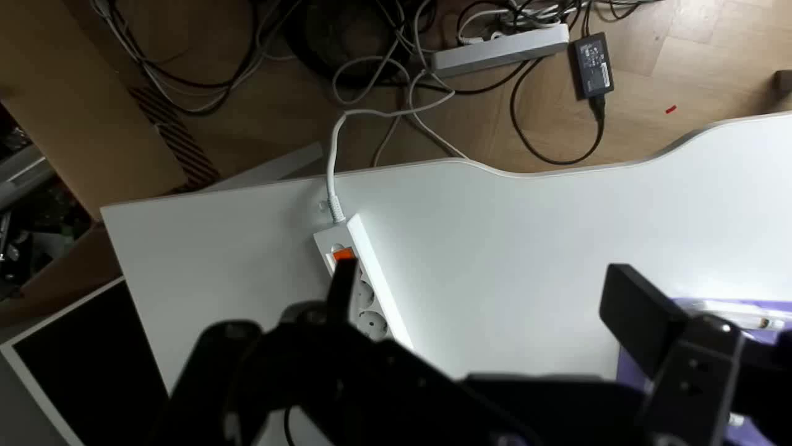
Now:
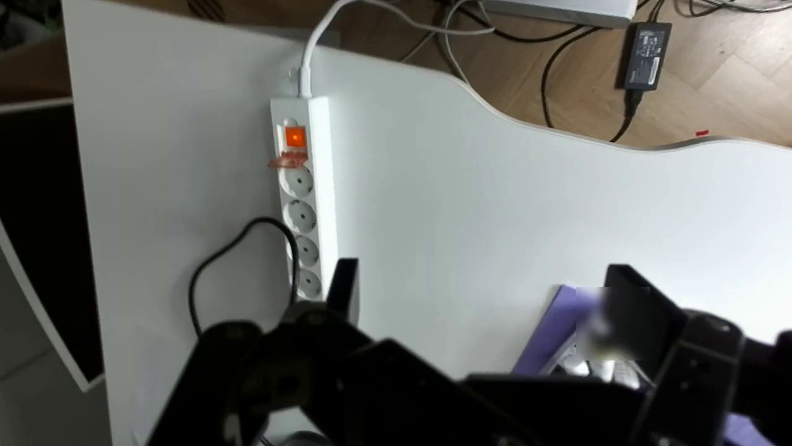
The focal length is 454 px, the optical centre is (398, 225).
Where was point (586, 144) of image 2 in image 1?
[593, 174]
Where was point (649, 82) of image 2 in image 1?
[606, 85]
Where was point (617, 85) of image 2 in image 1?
[579, 97]
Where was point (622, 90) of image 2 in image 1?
[585, 100]
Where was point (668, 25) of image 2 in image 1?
[601, 33]
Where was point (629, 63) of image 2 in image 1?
[581, 76]
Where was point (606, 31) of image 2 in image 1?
[550, 57]
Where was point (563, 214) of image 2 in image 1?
[598, 237]
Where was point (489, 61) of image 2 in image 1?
[459, 118]
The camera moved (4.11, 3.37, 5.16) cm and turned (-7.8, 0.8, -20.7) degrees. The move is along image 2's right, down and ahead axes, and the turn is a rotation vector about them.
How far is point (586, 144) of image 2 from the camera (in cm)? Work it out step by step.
Same point in image 1: (593, 174)
Lens distortion: small
Without the rotation = (593, 174) rotated by (7.8, -0.8, 20.7) degrees = (605, 185)
Disparity in y = 185 - 144 = 41 px
Pixels from centre = 185 - 225 = -40 px
Depth = (focal length * move down - pixels from centre * move ahead) / disparity = (454 * 3.37 - (-40) * 5.16) / 41 = (1529.98 - (-206.4)) / 41 = 1736.38 / 41 = 42.4 cm
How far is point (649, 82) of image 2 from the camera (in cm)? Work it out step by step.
Same point in image 1: (606, 85)
Lens distortion: small
Without the rotation = (606, 85) rotated by (7.8, -0.8, 20.7) degrees = (655, 103)
Disparity in y = 103 - 82 = 21 px
Pixels from centre = 103 - 225 = -122 px
Depth = (focal length * move down - pixels from centre * move ahead) / disparity = (454 * 3.37 - (-122) * 5.16) / 21 = (1529.98 - (-629.52)) / 21 = 2159.5 / 21 = 102.8 cm
